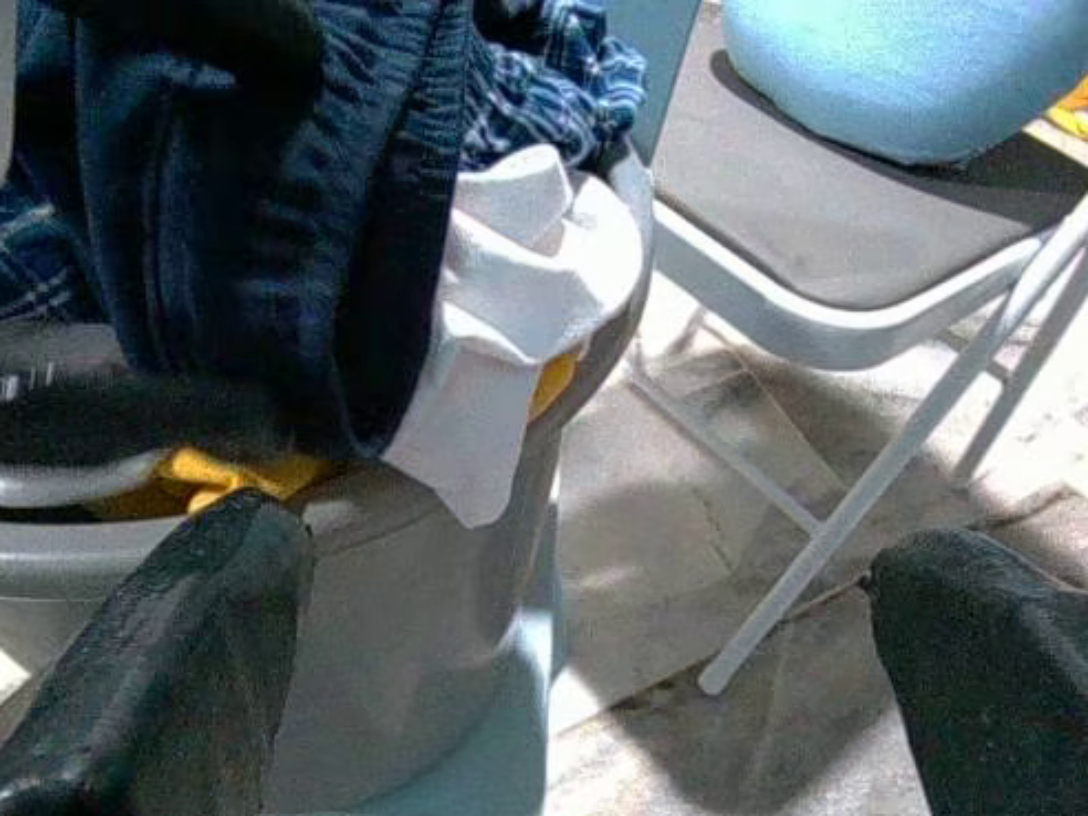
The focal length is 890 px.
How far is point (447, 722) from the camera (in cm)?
45.7
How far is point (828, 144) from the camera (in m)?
0.68
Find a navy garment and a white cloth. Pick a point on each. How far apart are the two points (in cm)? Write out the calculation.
Navy garment: pixel (257, 222), depth ≈ 18.0 cm
White cloth: pixel (542, 255), depth ≈ 23.1 cm
Gap across the image ≈ 5.9 cm
Depth gap = 23.1 − 18.0 = 5.1 cm
Distance = √(gap across the image² + depth gap²) = √(5.9² + 5.1²) = 7.8 cm
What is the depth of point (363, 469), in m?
0.24
